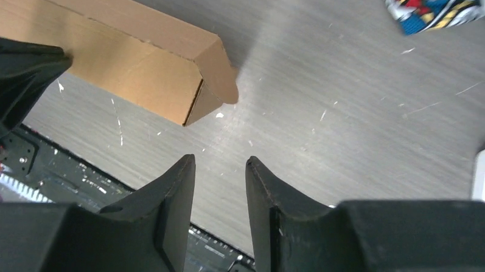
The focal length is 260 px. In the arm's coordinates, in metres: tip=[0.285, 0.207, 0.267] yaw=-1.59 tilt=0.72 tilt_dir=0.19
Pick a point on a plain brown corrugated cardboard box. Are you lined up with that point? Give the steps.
Plain brown corrugated cardboard box: at (146, 56)
Spot straight below the gripper: (250, 112)
Error right in the image ≈ -0.076 m
Error up in the image ≈ 0.066 m
Image right, in the arm's axes = (cos(yaw), sin(yaw)) = (cos(-1.59), sin(-1.59)) = (-0.019, -1.000)
Image up, in the arm's axes = (-sin(yaw), cos(yaw)) = (1.000, -0.019)
Move = error right · image right + error up · image up = -0.076 · (-0.019, -1.000) + 0.066 · (1.000, -0.019) = (0.067, 0.075) m
New position = tip + move = (0.285, 0.207) + (0.067, 0.075) = (0.352, 0.282) m
Length of the move = √(0.067² + 0.075²) = 0.101 m
Lined up (within 0.02 m)? 0.101 ≥ 0.02, so no
